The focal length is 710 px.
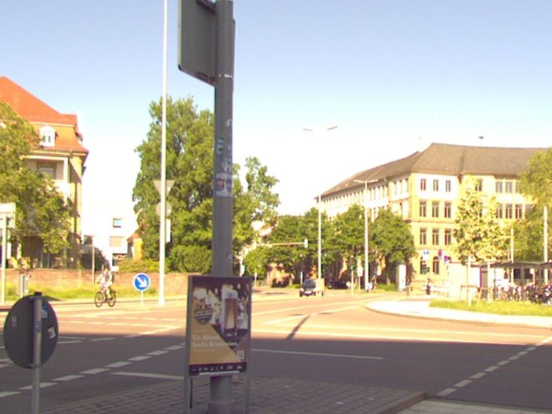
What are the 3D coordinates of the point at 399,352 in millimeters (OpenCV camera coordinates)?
(2158, 2484, 12122)

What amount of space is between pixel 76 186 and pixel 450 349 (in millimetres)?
71462

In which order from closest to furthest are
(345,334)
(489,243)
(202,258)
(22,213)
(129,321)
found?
1. (345,334)
2. (129,321)
3. (489,243)
4. (22,213)
5. (202,258)

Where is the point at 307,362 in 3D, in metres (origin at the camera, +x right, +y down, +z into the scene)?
(0.49, 2.39, 10.96)

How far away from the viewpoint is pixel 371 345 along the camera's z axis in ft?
44.0

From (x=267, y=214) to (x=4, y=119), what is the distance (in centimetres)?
2840

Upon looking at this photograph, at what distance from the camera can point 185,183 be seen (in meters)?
80.1

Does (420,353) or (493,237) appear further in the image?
(493,237)

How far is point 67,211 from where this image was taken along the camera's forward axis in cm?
6991

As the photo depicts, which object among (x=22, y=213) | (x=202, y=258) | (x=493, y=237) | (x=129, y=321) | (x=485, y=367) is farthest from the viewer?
(x=202, y=258)

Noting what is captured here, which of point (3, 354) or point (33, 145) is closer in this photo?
point (3, 354)

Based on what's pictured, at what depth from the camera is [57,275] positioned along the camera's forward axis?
65480 mm

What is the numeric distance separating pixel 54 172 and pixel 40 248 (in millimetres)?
8300

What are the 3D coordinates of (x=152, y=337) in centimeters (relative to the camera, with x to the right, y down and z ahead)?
(-266, 275, 1523)

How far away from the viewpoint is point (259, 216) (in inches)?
3101

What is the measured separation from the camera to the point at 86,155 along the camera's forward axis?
79.3 m

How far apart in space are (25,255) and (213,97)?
2961 inches

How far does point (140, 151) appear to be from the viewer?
263 feet

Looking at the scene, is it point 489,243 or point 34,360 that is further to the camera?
point 489,243

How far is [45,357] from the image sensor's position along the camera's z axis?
1200 centimetres

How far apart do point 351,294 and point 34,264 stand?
3536 centimetres

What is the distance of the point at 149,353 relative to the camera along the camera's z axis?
1236 centimetres

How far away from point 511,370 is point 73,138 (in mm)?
75675
